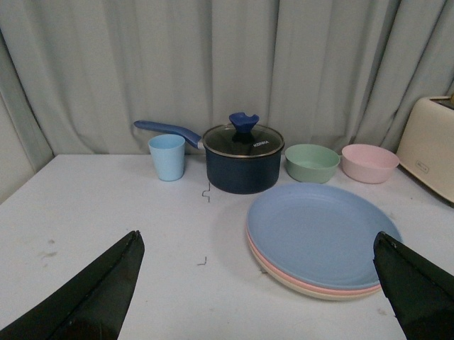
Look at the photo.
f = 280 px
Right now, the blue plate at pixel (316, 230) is 39.6 cm from the gripper tips.
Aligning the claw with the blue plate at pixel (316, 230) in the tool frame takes 13.8 cm right and 24.4 cm down.
